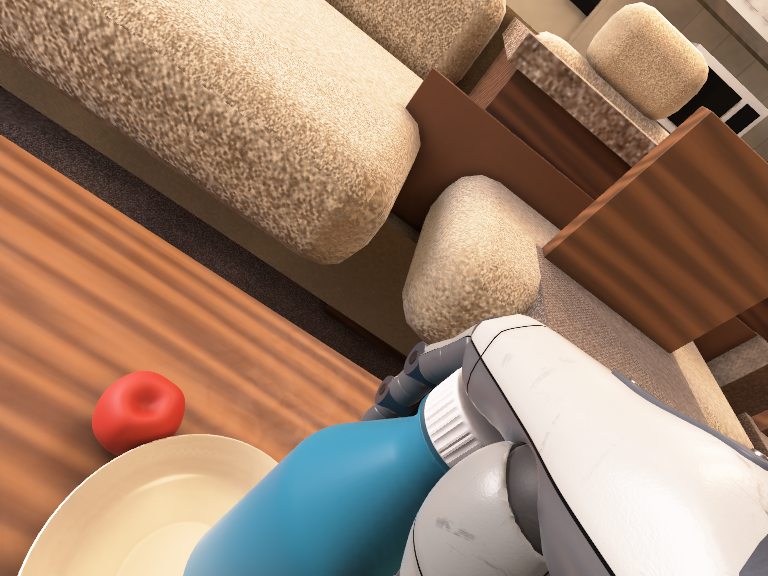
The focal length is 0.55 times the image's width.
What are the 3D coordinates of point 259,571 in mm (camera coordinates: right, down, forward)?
(-48, 110, 167)

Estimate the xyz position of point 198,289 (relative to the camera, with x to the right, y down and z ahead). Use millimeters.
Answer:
(-262, 2, 607)

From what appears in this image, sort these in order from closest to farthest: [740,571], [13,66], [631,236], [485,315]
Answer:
1. [740,571]
2. [485,315]
3. [631,236]
4. [13,66]

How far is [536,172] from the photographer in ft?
3.23

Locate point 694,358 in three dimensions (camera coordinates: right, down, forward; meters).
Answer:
(0.722, 0.164, 0.998)

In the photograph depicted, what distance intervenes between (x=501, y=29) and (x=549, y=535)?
1682 millimetres

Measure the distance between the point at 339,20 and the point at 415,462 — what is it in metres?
1.26

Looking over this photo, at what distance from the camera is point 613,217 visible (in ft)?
2.55

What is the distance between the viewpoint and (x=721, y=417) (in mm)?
844

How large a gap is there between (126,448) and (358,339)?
1.00 meters

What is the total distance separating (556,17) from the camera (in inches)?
128.87

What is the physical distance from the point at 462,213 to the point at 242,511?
73.6 cm

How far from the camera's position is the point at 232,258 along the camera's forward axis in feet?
4.27

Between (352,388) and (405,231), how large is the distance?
21.38 inches

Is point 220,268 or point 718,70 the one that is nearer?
point 220,268

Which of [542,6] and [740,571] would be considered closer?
[740,571]

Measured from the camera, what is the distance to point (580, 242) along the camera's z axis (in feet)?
2.68

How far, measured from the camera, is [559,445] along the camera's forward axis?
0.272 ft

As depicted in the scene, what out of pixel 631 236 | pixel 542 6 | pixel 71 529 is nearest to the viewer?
pixel 71 529

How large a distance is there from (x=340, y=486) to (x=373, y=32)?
4.931 ft

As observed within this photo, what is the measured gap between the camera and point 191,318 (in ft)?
1.87

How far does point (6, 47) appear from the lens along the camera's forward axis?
2.126 feet

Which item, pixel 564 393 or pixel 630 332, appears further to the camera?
pixel 630 332
